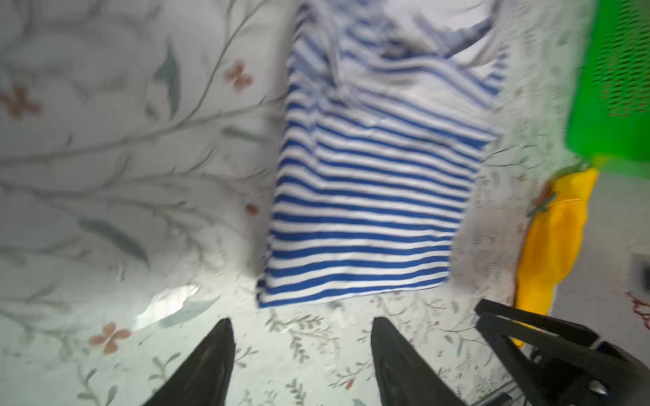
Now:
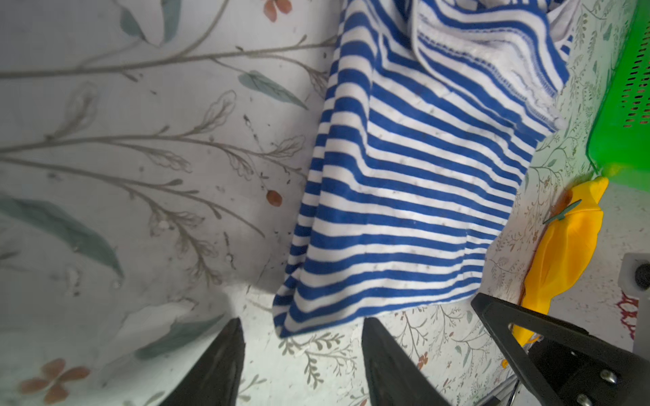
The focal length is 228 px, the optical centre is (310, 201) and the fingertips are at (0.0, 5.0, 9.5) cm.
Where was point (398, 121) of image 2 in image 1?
[344, 145]
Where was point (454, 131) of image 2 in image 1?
[395, 147]
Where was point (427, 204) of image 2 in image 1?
[377, 206]
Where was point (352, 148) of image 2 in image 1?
[300, 170]
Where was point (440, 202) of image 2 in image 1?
[389, 203]
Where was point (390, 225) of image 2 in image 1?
[344, 223]
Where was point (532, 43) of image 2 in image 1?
[441, 78]
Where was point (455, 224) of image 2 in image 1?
[407, 220]
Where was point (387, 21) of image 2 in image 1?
[324, 78]
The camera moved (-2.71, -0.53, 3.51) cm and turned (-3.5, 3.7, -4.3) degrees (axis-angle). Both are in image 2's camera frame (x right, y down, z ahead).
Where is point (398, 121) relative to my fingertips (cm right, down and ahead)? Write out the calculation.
In image 1: (344, 145)
Lens distortion: small
With the camera's turn undone = (344, 145) rotated by (3.5, -3.7, 4.3) degrees = (334, 133)
Parallax in x = 334 − 398 = -64 px
Pixels from centre = 334 − 310 = 24 px
Depth = (focal length × move right − pixels from centre × move ahead) / parallax = (228 × (-2.71) − 24 × 3.51) / (-64) = (-617.88 − 84.24) / (-64) = -702.12 / (-64) = 11.0 cm
Right of the camera ≈ 4.3 cm
Down from the camera ≈ -3.6 cm
From the fingertips = (right, down, depth) − fingertips = (4.3, -3.6, 11.0) − (0.0, 5.0, 9.5) = (4.3, -8.6, 1.5) cm
Between the fingers? no
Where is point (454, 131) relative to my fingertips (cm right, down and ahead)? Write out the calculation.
In image 1: (395, 147)
Lens distortion: small
With the camera's turn undone = (395, 147) rotated by (3.5, -3.7, 4.3) degrees = (384, 139)
Parallax in x = 384 − 454 = -70 px
Pixels from centre = 384 − 310 = 74 px
Depth = (focal length × move right − pixels from centre × move ahead) / parallax = (228 × (-2.71) − 74 × 3.51) / (-70) = (-617.88 − 259.74) / (-70) = -877.62 / (-70) = 12.5 cm
Right of the camera ≈ 8.0 cm
Down from the camera ≈ -3.6 cm
From the fingertips = (right, down, depth) − fingertips = (8.0, -3.6, 12.5) − (0.0, 5.0, 9.5) = (8.0, -8.6, 3.0) cm
Between the fingers? no
